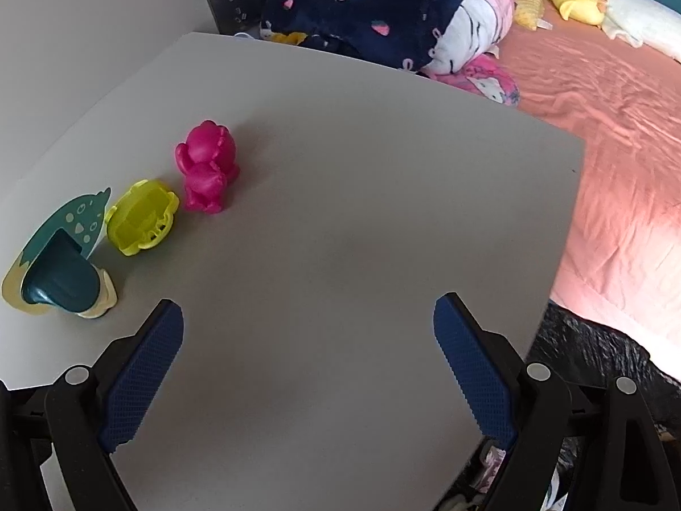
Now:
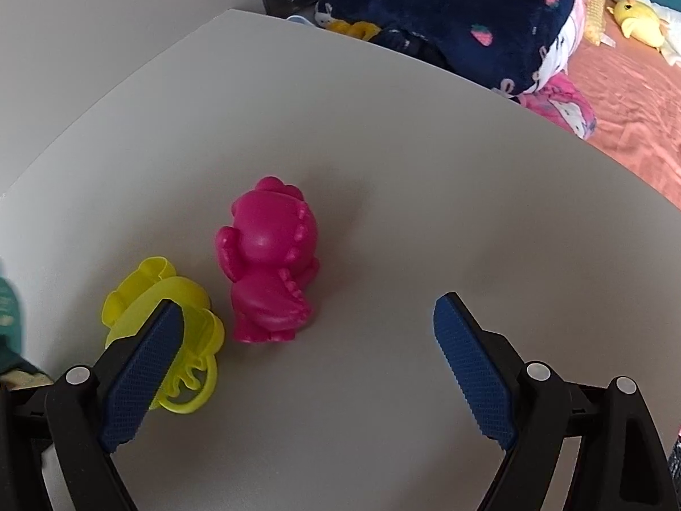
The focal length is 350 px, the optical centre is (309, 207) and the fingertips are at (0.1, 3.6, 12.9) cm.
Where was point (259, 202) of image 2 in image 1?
[201, 131]
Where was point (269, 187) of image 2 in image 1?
[207, 126]
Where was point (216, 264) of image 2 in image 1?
[176, 168]
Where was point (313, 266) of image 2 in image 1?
[236, 170]
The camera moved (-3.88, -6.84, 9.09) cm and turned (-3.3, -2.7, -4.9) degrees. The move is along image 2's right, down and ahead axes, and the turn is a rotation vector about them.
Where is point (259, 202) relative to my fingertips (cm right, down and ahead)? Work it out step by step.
In image 1: (201, 131)
Lens distortion: small
With the camera's turn undone = (201, 131) rotated by (3.3, 2.7, 4.9) degrees = (225, 102)
Shift in y = 102 − 202 = -100 px
Pixels from centre = 102 − 207 = -105 px
Depth = (focal length × move down − pixels from centre × move ahead) / shift = (350 × (-6.84) − (-105) × 9.09) / (-100) = (-2394 − (-954.45)) / (-100) = -1439.55 / (-100) = 14.4 cm
Right of the camera = (x − centre x) × depth / focal length = (259 − 309) × 14.4 / 350 = -2.1 cm
Down from the camera = (y − centre y) × depth / focal length = (202 − 207) × 14.4 / 350 = -0.2 cm
From the fingertips = (right, down, depth) − fingertips = (-2.1, -0.2, 14.4) − (0.1, 3.6, 12.9) = (-2.2, -3.8, 1.5) cm
Is that point where the fingertips would close? no
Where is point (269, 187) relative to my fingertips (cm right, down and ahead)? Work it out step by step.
In image 1: (207, 126)
Lens distortion: too large to triangulate
Depth ≈ 14.4 cm
Right of the camera = (x − centre x) × depth / focal length = (269 − 309) × 14.4 / 350 = -1.6 cm
Down from the camera = (y − centre y) × depth / focal length = (187 − 207) × 14.4 / 350 = -0.8 cm
From the fingertips = (right, down, depth) − fingertips = (-1.6, -0.8, 14.4) − (0.1, 3.6, 12.9) = (-1.7, -4.4, 1.5) cm
Is that point where the fingertips would close? no
